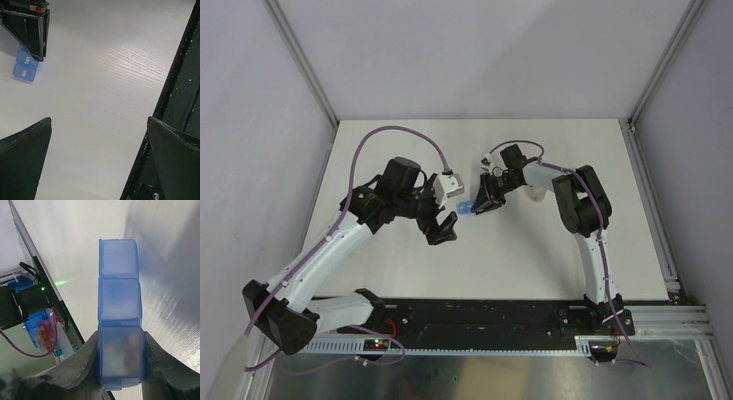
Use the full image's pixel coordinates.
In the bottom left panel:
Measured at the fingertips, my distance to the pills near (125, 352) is 0.045 meters.
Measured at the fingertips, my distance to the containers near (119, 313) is 0.040 meters.
